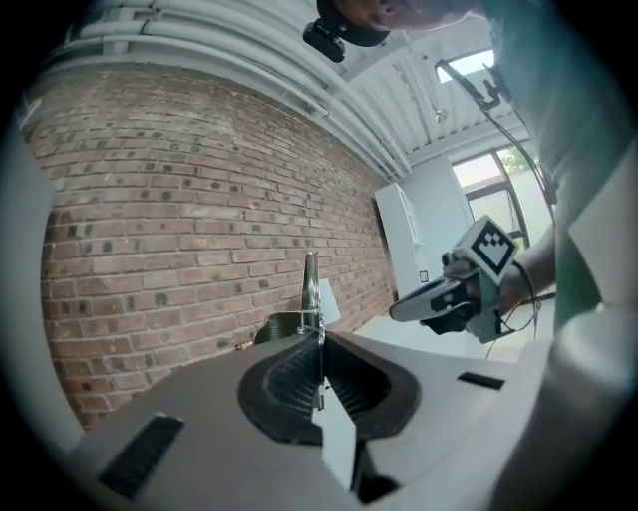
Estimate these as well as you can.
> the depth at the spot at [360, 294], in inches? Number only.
41.0
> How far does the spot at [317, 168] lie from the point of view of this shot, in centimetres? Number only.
101.2
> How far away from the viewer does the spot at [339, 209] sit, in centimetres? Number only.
108.6
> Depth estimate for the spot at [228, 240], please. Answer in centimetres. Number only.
51.8
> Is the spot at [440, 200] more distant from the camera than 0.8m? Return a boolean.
True
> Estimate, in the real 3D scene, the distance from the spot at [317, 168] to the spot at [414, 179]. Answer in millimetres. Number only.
2222
